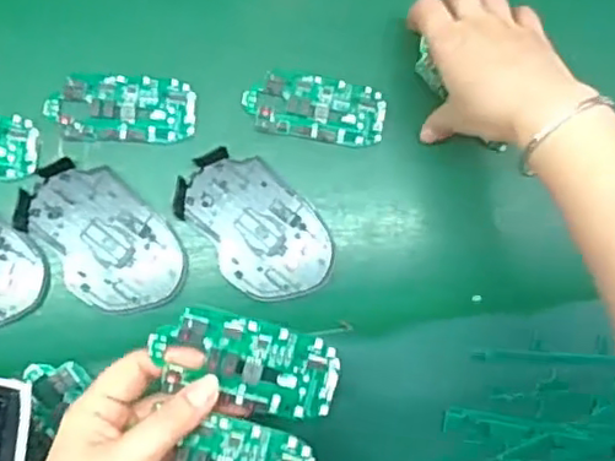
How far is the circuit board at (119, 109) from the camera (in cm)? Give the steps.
Endpoints: (43, 105), (196, 111)
True size ≈ 10.5 cm
Size in the image = sqrt((196 - 43)^2 + (111 - 105)^2) = 153 px
Focal length ≈ 740 px
Distance from the camera = focal length * true size / size in the image = 740 * 10.5 / 153 = 50.8 cm
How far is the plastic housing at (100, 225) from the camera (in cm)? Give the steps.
Endpoints: (40, 169), (173, 296)
True size ≈ 12.5 cm
Size in the image = sqrt((173 - 40)^2 + (296 - 169)^2) = 184 px
Distance from the camera = focal length * true size / size in the image = 740 * 12.5 / 184 = 50.3 cm
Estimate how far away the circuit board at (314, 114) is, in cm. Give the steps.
Endpoints: (242, 94), (385, 119)
True size ≈ 10.2 cm
Size in the image = sqrt((385 - 242)^2 + (119 - 94)^2) = 145 px
Distance from the camera = focal length * true size / size in the image = 740 * 10.2 / 145 = 52.1 cm
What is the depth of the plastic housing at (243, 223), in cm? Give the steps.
Endpoints: (193, 159), (320, 285)
True size ≈ 12.4 cm
Size in the image = sqrt((320 - 193)^2 + (285 - 159)^2) = 179 px
Distance from the camera = focal length * true size / size in the image = 740 * 12.4 / 179 = 51.3 cm
